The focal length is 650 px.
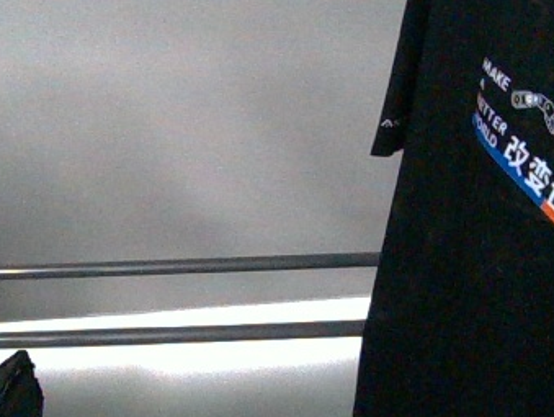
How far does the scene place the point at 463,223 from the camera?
718mm

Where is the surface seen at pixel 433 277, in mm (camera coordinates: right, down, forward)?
(183, 81, 775)

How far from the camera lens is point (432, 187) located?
0.735m

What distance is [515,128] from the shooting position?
1.986ft

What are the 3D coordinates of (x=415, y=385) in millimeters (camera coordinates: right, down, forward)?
(183, 234, 871)

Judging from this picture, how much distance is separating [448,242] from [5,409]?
700 millimetres

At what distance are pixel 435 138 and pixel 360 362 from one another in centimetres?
35.5

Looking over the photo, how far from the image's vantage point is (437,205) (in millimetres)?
741

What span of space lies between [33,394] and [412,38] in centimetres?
63.9

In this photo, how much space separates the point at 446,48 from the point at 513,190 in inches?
6.12

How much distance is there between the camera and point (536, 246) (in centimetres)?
60.8

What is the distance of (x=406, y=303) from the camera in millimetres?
813

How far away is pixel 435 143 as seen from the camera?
2.337 ft

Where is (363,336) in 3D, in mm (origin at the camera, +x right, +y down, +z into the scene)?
(117, 173, 890)

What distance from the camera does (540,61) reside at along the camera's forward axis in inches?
21.97

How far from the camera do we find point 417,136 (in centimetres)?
72.4
